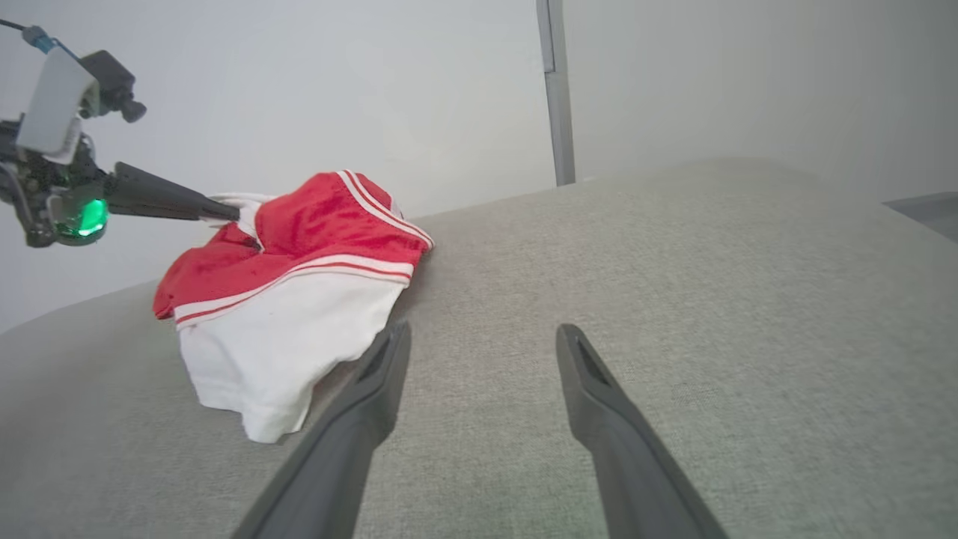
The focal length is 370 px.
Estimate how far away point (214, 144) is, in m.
0.555
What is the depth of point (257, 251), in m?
0.290
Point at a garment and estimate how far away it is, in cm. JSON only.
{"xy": [278, 296], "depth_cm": 23.2}
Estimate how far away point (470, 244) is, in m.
0.326
